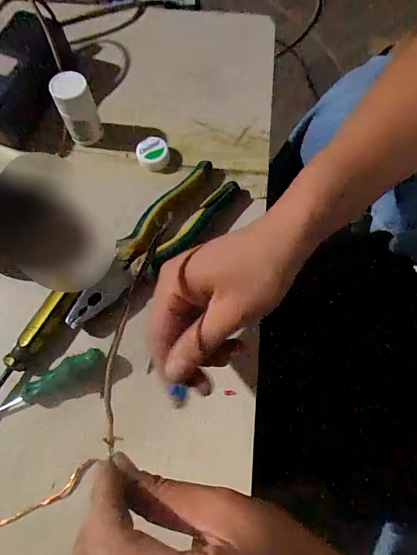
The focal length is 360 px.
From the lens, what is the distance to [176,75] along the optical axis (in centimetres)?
41.0

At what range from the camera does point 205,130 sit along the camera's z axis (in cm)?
38.5

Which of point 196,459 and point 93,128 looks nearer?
point 196,459

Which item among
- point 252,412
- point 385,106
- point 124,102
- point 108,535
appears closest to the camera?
point 108,535

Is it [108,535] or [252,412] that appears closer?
[108,535]

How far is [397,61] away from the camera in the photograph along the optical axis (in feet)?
0.866

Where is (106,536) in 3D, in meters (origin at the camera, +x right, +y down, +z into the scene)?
(-0.039, 0.099, 0.139)

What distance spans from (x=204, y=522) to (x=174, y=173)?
30.1cm

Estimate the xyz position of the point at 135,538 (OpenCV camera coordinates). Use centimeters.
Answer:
(-2.8, 9.9, 13.9)

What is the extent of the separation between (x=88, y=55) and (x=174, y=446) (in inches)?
16.78

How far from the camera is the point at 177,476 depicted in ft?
0.900

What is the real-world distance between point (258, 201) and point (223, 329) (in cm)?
17.6

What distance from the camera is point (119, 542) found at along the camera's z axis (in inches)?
5.38

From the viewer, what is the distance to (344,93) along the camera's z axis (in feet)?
1.205

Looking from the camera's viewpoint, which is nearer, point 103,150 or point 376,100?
point 376,100

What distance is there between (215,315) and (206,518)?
102 mm

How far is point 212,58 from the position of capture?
1.291ft

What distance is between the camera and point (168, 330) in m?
0.231

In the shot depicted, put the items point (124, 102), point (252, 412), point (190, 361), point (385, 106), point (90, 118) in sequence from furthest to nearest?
point (124, 102) → point (90, 118) → point (252, 412) → point (385, 106) → point (190, 361)

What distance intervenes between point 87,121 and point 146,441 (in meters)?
0.293

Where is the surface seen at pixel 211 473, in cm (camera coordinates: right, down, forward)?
(0.2, 15.0, 27.8)

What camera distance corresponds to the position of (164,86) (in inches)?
16.25

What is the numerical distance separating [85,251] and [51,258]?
34 mm
